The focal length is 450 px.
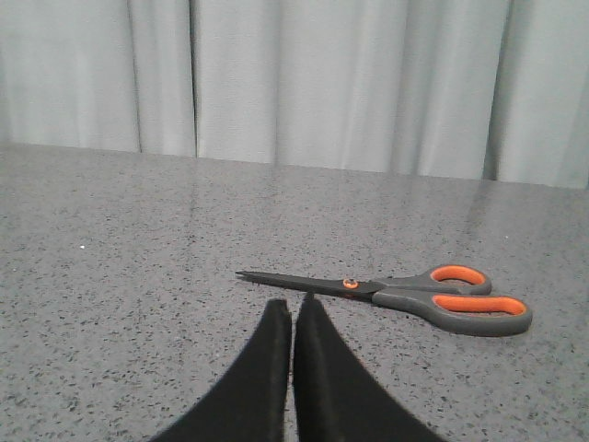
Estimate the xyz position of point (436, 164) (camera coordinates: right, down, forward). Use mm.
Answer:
(195, -53, 628)

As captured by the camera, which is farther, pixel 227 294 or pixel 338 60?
pixel 338 60

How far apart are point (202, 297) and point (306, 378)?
0.220 m

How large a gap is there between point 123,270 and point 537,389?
269mm

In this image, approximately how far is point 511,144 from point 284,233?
1.293 ft

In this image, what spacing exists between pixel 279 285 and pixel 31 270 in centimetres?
16.8

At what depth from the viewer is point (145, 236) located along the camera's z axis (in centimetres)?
37.4

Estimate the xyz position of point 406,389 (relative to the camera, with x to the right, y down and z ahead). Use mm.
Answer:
(58, 98, 239)

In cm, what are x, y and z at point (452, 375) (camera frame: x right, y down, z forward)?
(8.7, 9.5, 25.3)

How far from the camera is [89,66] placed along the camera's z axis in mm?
558

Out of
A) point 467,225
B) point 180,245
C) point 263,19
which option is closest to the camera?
point 180,245

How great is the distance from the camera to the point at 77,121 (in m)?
0.585

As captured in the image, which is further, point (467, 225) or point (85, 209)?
point (467, 225)

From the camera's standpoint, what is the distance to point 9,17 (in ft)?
1.790

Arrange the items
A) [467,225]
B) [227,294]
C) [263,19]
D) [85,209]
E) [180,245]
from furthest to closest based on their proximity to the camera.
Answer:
[263,19]
[467,225]
[85,209]
[180,245]
[227,294]

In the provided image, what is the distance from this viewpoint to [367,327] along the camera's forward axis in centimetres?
28.7

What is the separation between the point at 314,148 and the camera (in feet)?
2.073

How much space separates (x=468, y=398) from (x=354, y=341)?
6.7cm

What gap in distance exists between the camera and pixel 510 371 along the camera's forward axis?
261mm

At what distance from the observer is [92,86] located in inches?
22.28

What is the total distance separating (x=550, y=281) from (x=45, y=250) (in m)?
0.394

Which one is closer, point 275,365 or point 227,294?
point 275,365

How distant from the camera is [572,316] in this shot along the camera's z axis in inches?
12.80
